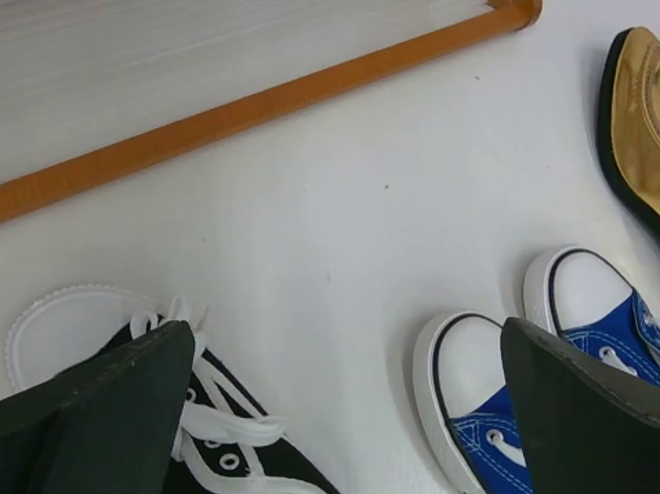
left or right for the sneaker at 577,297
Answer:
right
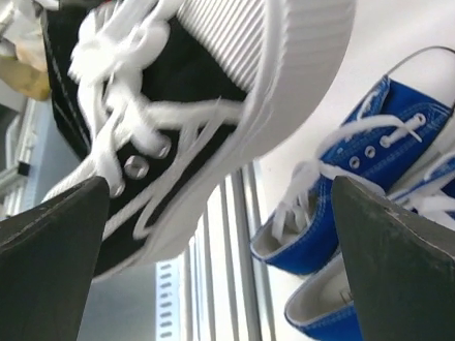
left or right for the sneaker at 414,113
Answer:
right
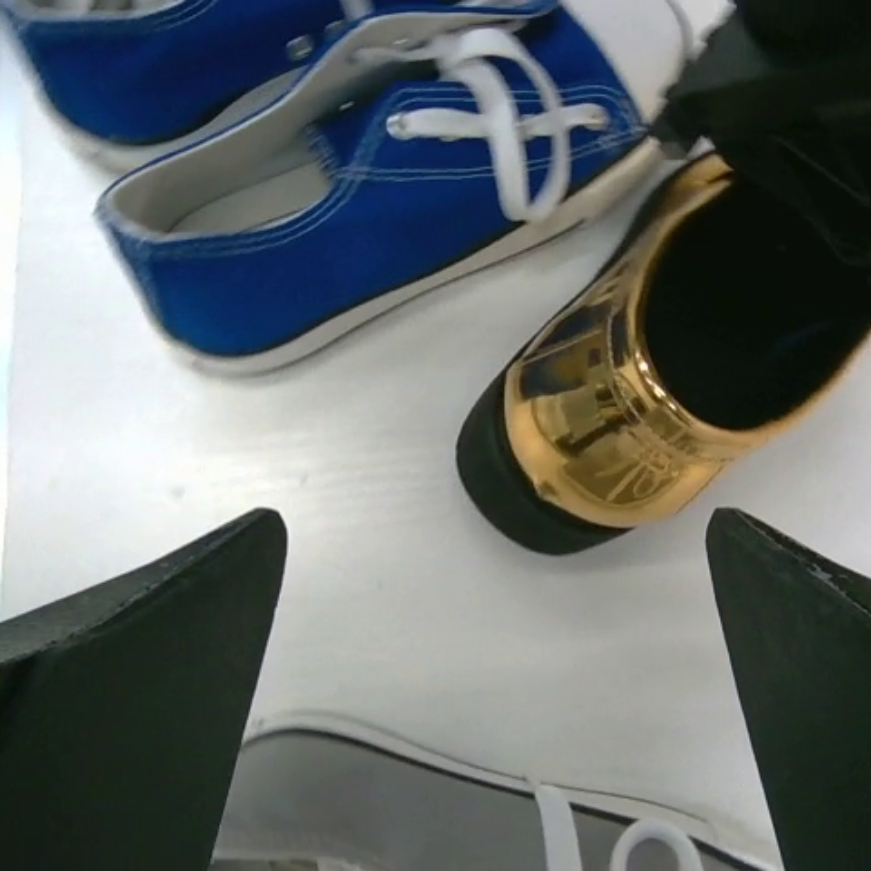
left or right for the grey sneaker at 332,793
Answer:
left
